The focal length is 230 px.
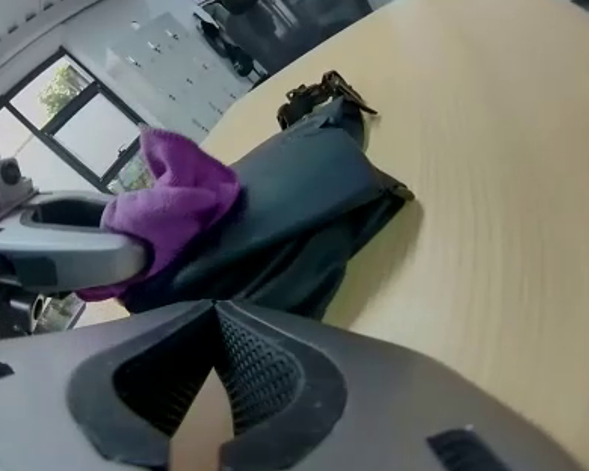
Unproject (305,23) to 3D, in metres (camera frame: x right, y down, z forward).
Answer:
(0.095, -0.712, 0.610)

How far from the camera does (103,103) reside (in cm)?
166.8

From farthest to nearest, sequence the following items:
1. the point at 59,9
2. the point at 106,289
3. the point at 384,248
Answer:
1. the point at 59,9
2. the point at 384,248
3. the point at 106,289

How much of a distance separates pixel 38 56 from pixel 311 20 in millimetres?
2883

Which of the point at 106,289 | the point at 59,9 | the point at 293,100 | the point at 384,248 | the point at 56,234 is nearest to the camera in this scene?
the point at 56,234

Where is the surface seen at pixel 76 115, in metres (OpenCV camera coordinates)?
(-2.258, -1.252, 1.468)

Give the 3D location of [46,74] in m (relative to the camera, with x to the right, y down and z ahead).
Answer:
(-2.533, -1.689, 1.080)

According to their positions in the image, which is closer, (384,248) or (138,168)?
(384,248)

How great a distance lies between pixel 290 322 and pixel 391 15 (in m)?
0.624

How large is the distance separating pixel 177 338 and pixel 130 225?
65 mm

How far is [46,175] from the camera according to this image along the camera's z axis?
135.4 centimetres

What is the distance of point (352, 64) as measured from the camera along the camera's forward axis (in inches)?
14.33

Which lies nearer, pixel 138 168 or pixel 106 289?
pixel 106 289

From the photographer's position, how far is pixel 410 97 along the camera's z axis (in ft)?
0.747

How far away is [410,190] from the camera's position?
0.554 feet

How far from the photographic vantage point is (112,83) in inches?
63.07

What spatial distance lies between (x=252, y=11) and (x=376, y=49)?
593 mm

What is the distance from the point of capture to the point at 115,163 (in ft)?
6.283

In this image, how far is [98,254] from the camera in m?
0.087

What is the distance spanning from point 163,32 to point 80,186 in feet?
6.246

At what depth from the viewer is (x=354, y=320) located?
0.490 ft

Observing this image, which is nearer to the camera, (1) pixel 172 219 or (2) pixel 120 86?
(1) pixel 172 219

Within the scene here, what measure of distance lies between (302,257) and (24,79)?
10.563 feet
